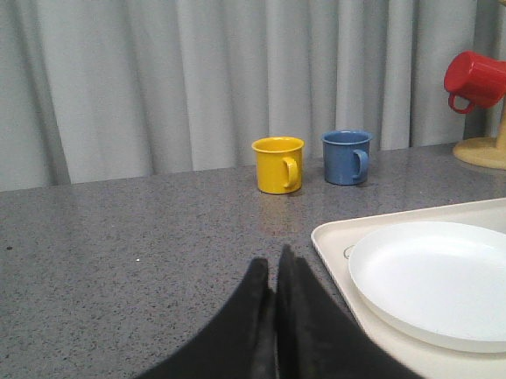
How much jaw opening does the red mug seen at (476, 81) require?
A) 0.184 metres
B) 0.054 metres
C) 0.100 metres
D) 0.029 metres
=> C
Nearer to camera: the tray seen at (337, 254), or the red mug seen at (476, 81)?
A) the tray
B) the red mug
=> A
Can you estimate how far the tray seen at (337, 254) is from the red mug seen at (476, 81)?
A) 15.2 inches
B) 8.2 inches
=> A
